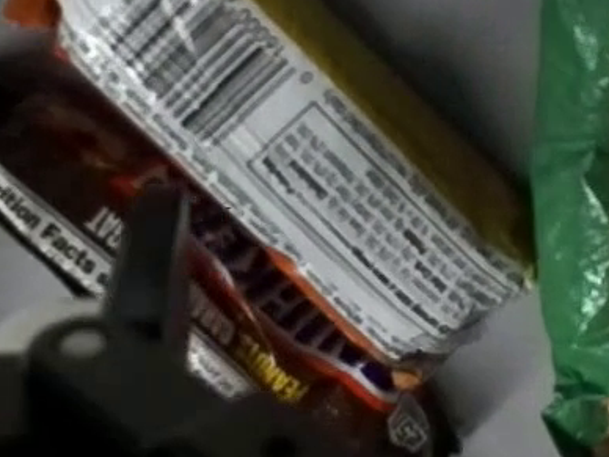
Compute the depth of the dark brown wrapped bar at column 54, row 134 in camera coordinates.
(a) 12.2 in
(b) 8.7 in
(b)
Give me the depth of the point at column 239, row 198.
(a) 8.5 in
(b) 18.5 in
(a)
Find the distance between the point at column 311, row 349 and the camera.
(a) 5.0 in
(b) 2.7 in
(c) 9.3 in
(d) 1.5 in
(c)
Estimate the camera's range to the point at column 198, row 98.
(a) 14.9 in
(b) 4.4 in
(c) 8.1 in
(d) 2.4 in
(c)
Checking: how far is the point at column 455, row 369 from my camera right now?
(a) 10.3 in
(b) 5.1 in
(a)
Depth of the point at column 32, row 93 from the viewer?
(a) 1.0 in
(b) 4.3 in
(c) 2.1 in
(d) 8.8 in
(d)
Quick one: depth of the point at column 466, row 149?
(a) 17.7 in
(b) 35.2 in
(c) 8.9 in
(c)
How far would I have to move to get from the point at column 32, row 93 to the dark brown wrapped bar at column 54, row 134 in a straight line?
0.4 in.
